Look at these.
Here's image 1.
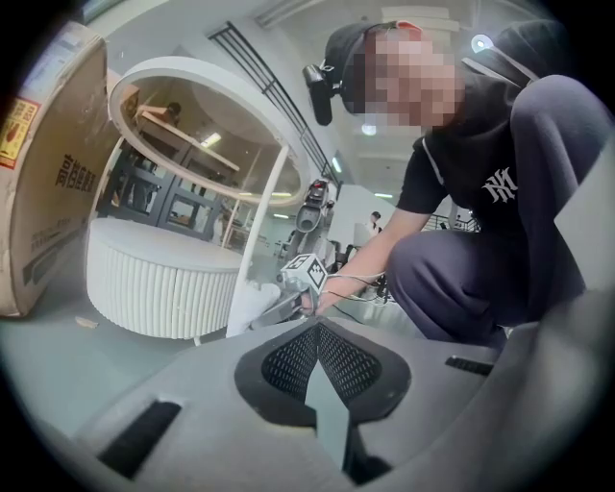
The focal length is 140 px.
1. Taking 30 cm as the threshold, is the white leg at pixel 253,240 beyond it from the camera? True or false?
false
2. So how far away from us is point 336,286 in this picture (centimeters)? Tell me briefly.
From the lens, point 336,286 is about 36.4 cm away.
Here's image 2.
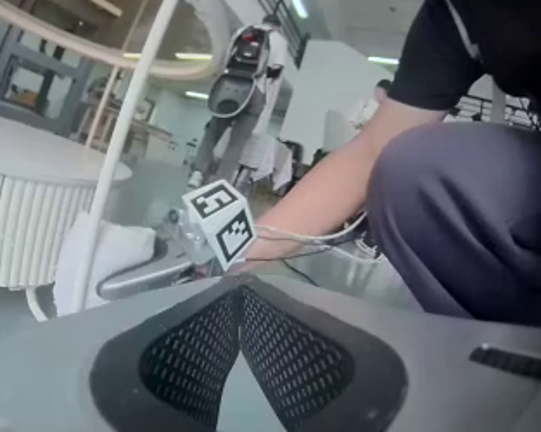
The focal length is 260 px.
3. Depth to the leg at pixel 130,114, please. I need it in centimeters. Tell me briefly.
The depth at the leg at pixel 130,114 is 19.3 cm.
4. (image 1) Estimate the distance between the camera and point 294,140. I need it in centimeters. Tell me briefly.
Along the camera's viewing axis, point 294,140 is 19.6 cm out.
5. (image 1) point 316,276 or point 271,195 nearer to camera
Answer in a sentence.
Out of point 316,276 and point 271,195, closest to the camera is point 271,195.
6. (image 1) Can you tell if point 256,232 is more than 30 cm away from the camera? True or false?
false
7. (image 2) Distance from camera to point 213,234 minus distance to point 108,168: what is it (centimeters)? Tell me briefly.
Depth-wise, point 213,234 exceeds point 108,168 by 10.4 cm.
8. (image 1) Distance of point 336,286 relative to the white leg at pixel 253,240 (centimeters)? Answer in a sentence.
The 3D distance between the white leg at pixel 253,240 and point 336,286 comes to 25.3 cm.
